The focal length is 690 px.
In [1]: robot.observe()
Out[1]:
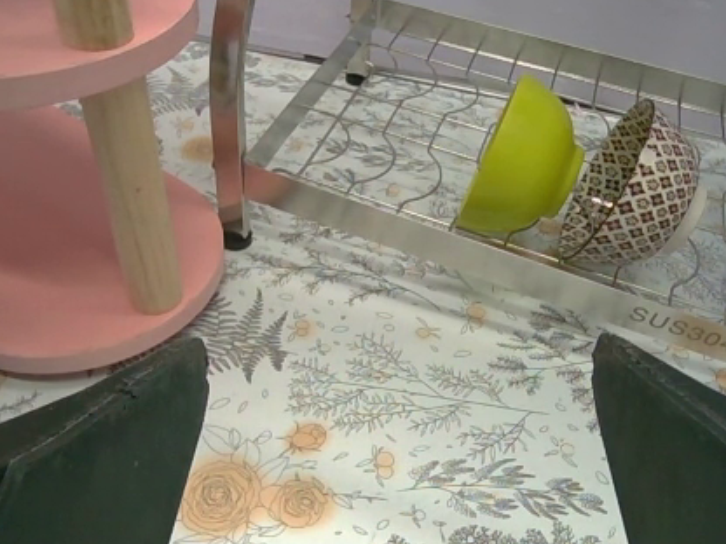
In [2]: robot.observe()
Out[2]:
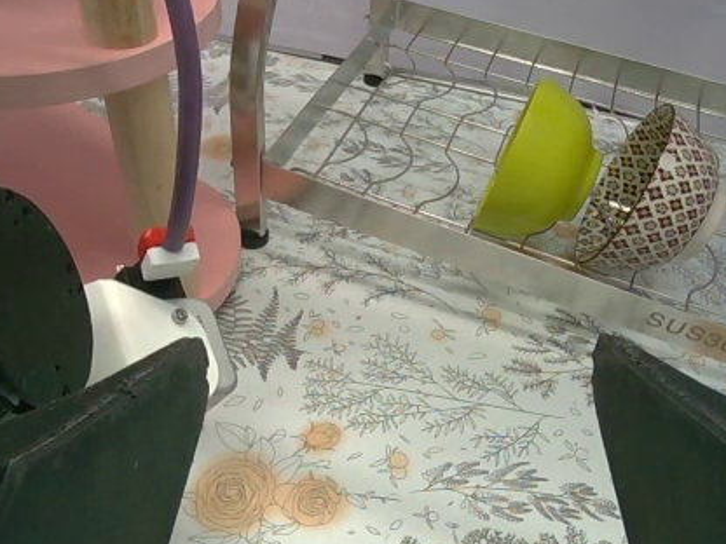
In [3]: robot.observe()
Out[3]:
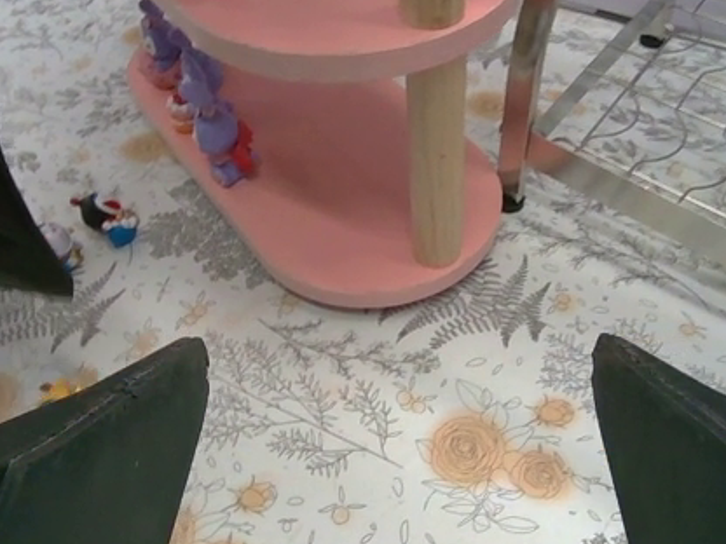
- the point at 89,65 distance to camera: 66 centimeters.
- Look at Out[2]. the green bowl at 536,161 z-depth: 41 centimeters.
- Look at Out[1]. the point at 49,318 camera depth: 40 centimeters.
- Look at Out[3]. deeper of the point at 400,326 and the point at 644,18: The point at 644,18.
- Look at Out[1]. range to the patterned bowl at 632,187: 39 centimeters.
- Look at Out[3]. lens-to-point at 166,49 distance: 54 centimeters.
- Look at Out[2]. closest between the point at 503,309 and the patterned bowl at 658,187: The patterned bowl at 658,187.
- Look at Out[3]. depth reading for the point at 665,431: 10 centimeters.
